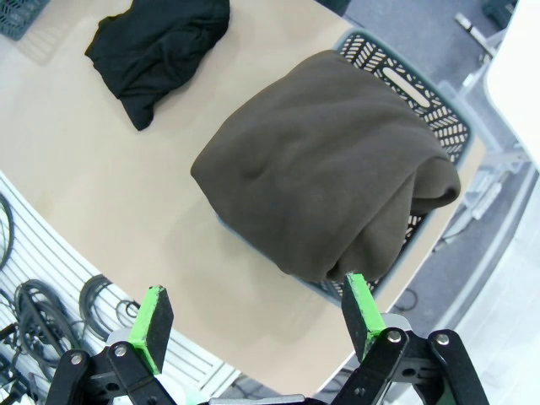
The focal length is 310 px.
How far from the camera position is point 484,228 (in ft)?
4.590

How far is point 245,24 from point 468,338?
5.384 ft

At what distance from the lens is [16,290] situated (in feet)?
1.886

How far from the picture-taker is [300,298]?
478 millimetres

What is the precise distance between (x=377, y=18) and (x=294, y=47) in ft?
4.101

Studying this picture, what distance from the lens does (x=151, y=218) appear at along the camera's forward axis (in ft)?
1.509

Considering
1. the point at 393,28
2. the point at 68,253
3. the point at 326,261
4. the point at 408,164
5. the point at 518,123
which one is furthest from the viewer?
the point at 393,28

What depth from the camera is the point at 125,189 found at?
455mm

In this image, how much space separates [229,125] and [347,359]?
43.8 centimetres

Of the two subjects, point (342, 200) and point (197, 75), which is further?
point (197, 75)

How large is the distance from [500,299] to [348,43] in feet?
5.064

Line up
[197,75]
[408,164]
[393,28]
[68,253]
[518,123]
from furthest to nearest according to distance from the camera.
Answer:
[393,28] → [68,253] → [518,123] → [197,75] → [408,164]

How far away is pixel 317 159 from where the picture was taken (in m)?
0.245

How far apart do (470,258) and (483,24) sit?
147.1 centimetres

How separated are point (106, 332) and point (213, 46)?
638mm

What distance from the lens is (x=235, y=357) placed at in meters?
0.479

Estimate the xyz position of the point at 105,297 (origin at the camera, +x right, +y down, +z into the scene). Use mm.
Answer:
(-366, 193, 600)

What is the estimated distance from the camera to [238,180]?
28.6cm

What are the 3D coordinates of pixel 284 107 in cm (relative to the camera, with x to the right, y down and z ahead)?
(1.3, -9.4, 26.9)

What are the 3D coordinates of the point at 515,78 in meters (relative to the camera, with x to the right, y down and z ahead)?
(0.548, -0.297, 0.481)

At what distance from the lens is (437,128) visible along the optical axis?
0.405 meters

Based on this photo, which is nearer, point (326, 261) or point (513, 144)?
point (326, 261)

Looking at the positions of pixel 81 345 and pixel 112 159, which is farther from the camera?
pixel 81 345
